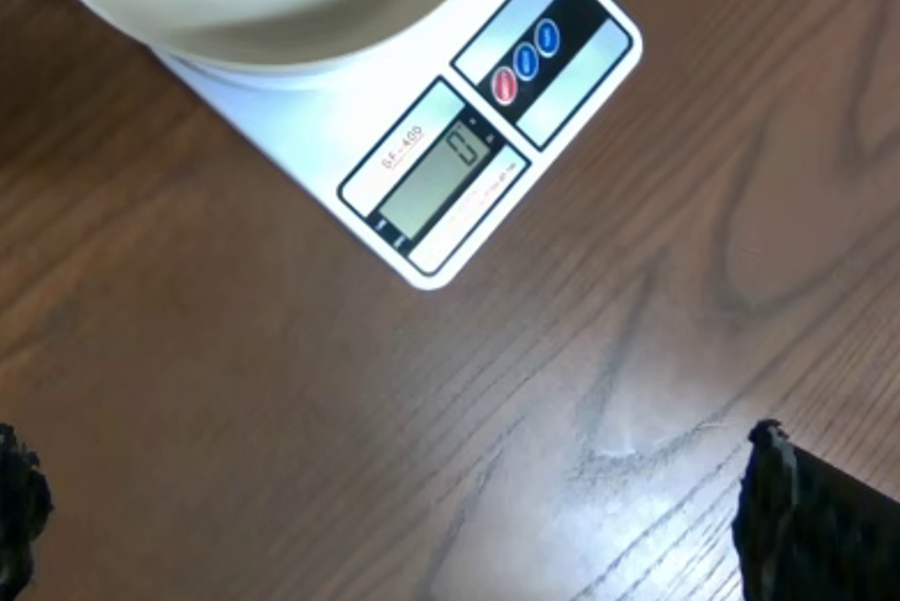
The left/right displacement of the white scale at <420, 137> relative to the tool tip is 1.1 cm right.
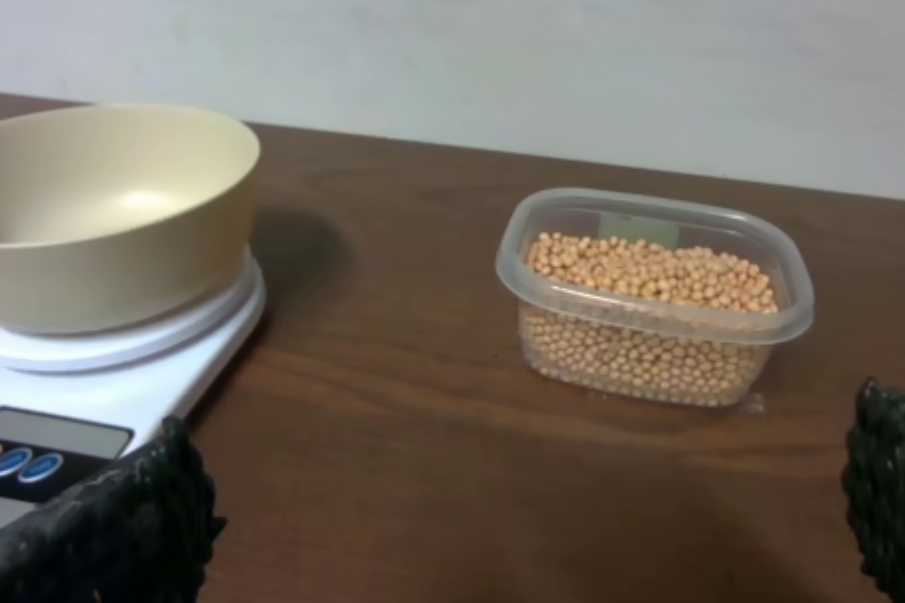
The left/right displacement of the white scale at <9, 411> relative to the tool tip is 22.5 cm left.
